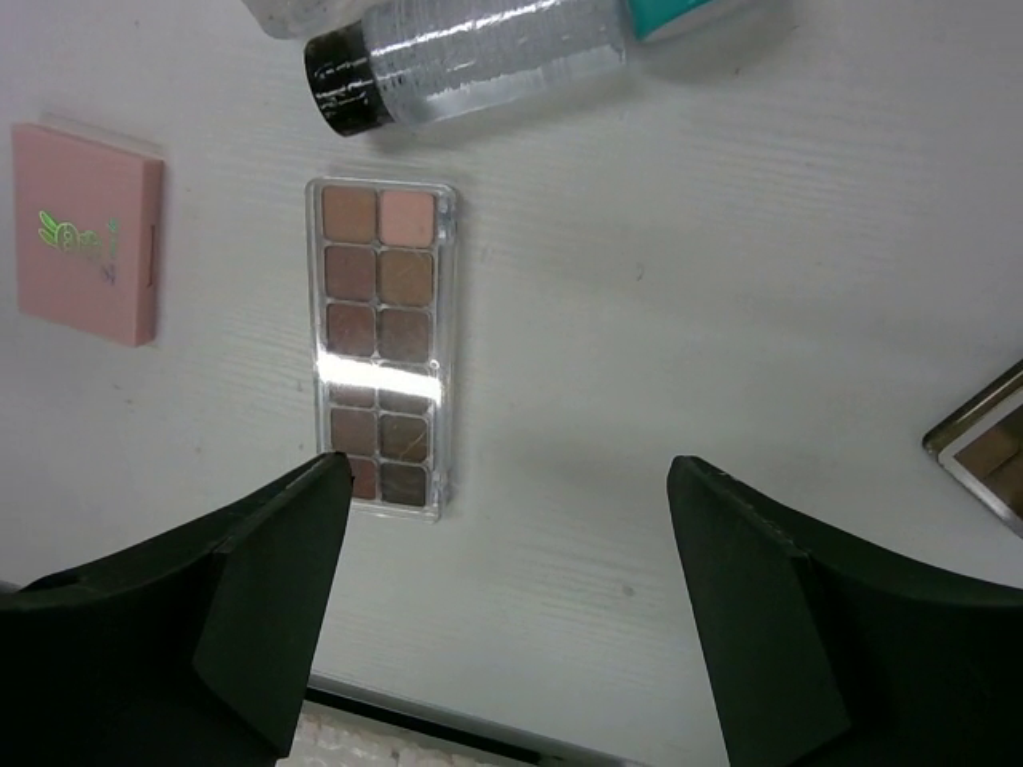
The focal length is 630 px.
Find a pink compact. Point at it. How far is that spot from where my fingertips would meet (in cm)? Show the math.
Where the fingertips would meet: at (506, 469), depth ≈ 14.9 cm
Pink compact: at (87, 195), depth ≈ 22.9 cm
Ahead = object depth - fingertip depth = 22.9 - 14.9 = 8.0 cm
Right of the fingertips ≈ -15.4 cm
Down from the fingertips ≈ -8.9 cm
Straight-line distance = sqrt(ahead^2 + right^2 + down^2) = sqrt(8.0^2 + (-15.4)^2 + (-8.9)^2) = 19.5 cm
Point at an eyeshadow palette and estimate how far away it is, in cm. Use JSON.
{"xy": [381, 235], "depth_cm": 22.1}
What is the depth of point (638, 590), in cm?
25.6
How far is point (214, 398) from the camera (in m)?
0.258
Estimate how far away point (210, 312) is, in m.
0.245
